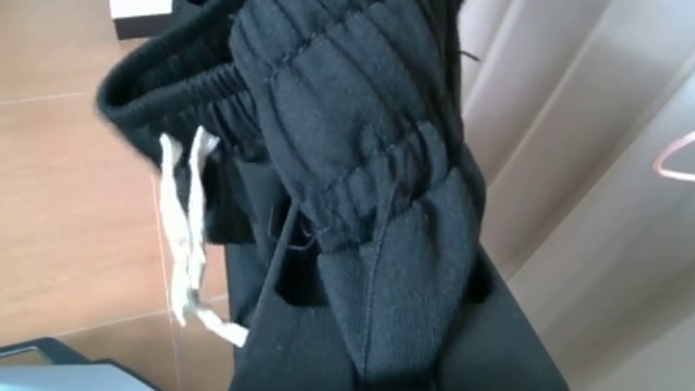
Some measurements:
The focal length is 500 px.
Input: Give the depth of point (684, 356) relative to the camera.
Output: 824 millimetres.
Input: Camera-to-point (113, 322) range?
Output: 1154 millimetres.
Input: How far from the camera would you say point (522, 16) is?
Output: 932 millimetres.
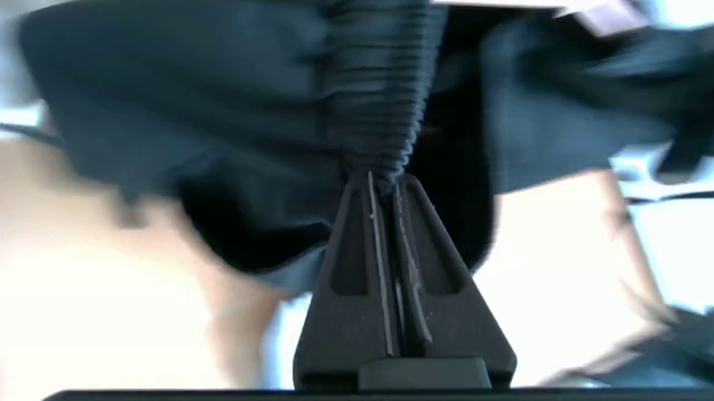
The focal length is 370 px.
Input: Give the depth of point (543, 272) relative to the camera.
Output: 1363 millimetres.
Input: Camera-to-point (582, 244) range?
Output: 1403 millimetres.
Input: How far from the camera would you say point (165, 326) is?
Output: 1106 millimetres.
